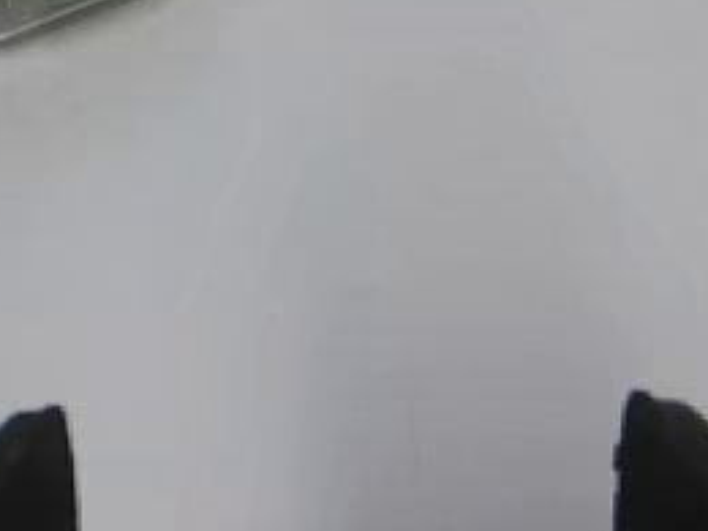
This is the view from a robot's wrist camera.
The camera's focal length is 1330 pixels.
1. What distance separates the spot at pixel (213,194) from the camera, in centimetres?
42.7 centimetres.
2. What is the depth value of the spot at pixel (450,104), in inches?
17.5 inches.
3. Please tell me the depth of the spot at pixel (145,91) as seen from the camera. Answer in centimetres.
45.0 centimetres.
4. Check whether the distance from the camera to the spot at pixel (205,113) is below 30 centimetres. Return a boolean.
False
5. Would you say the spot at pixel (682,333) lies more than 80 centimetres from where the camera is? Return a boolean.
False
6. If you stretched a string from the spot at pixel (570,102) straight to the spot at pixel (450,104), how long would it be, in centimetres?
4.0 centimetres.
